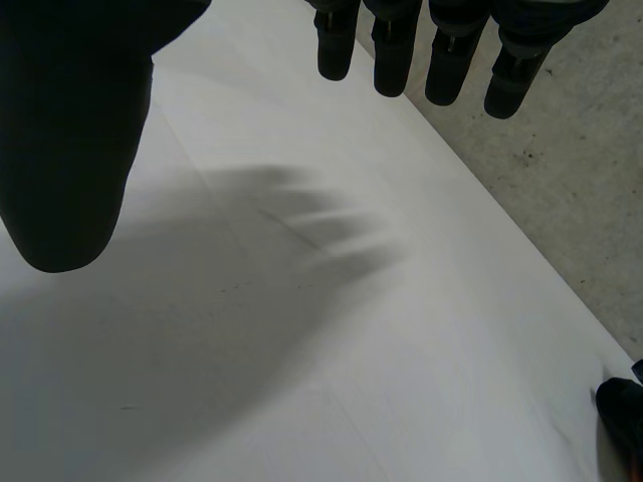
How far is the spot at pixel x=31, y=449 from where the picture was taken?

8.8 centimeters

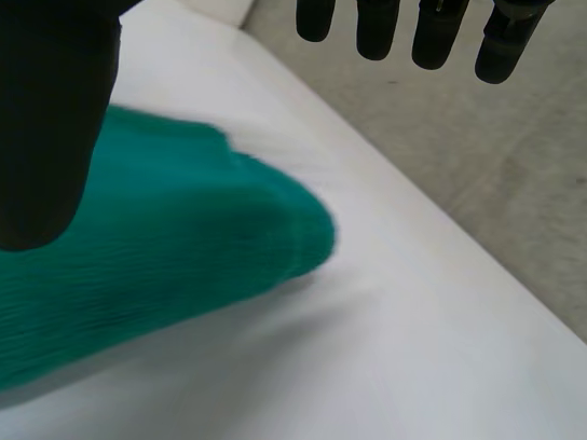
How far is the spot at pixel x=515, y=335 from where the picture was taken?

44.1 centimeters

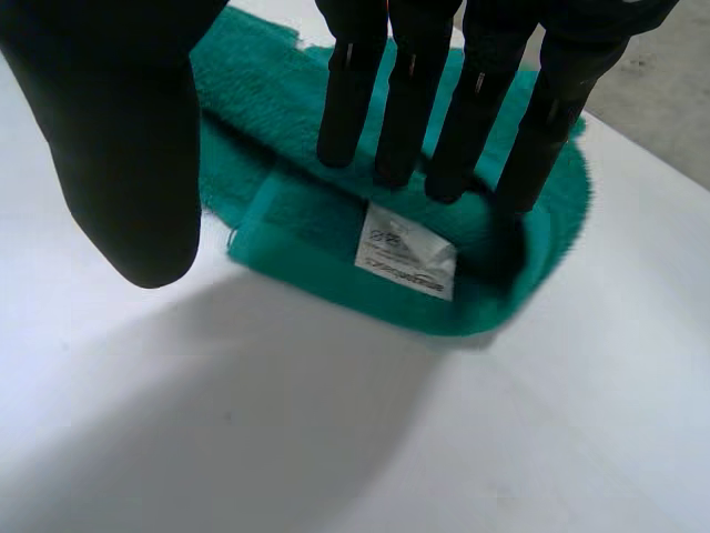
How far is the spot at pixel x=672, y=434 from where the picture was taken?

19.3 centimeters

